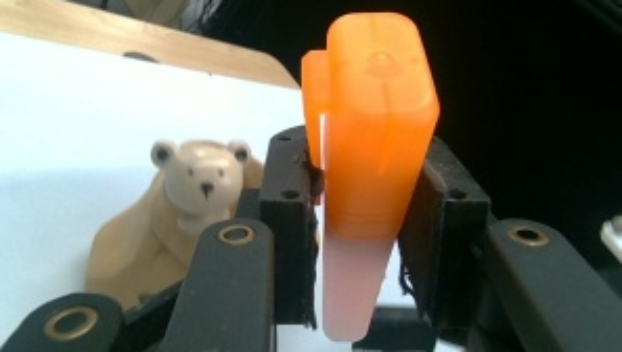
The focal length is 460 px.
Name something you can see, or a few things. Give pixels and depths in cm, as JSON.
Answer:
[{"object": "bear figurine", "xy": [179, 216], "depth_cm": 17.0}, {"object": "orange marker", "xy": [375, 147], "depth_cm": 8.0}]

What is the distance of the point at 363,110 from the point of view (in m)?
0.075

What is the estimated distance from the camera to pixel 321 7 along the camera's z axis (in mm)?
1300

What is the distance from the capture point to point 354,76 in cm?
7.7

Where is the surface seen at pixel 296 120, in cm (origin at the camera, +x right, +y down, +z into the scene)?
(-1.6, -6.0, 48.8)

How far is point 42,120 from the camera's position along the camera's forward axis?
26.4cm

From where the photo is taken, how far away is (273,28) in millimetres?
1392

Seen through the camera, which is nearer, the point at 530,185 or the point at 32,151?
the point at 32,151

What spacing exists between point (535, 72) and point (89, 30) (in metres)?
0.946

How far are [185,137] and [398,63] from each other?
0.284 m

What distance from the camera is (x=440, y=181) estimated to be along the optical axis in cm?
8.4

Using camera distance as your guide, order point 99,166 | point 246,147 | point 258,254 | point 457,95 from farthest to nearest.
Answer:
point 457,95 → point 99,166 → point 246,147 → point 258,254

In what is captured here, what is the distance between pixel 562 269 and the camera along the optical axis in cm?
6.6

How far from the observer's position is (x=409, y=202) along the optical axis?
9.4 cm

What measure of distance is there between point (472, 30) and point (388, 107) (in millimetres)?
1134

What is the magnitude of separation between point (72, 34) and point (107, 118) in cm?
12.9

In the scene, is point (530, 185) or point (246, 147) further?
point (530, 185)

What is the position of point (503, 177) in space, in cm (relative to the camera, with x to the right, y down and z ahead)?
(45.1, 0.2, 106.8)
